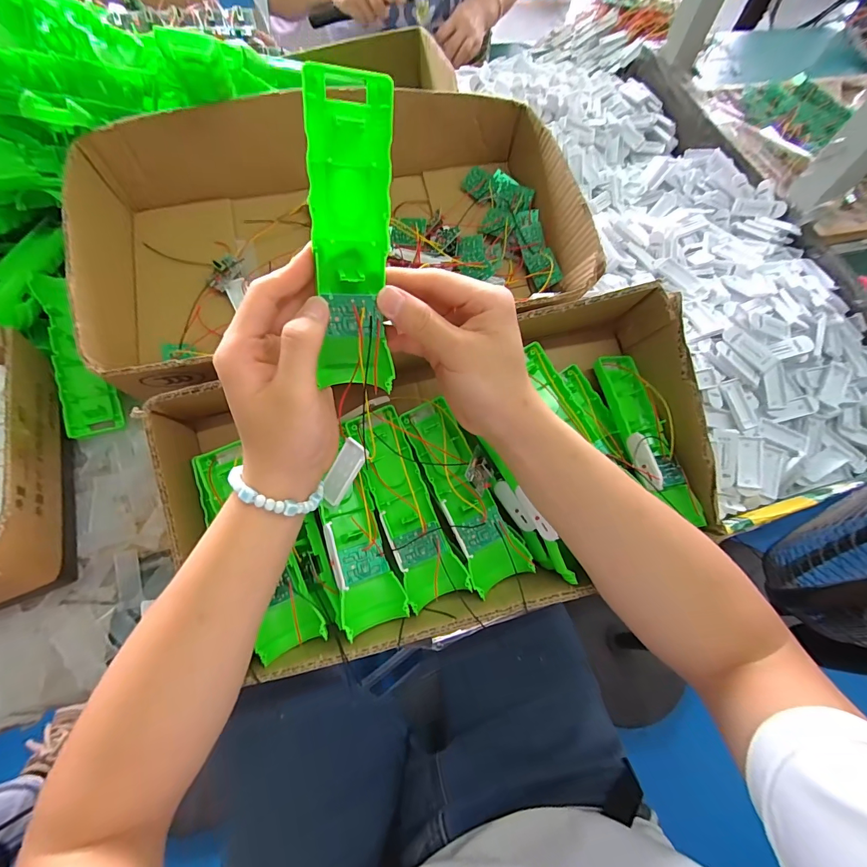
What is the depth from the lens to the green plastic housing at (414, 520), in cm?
32.2
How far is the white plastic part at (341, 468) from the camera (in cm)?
30.8
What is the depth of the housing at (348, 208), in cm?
22.9
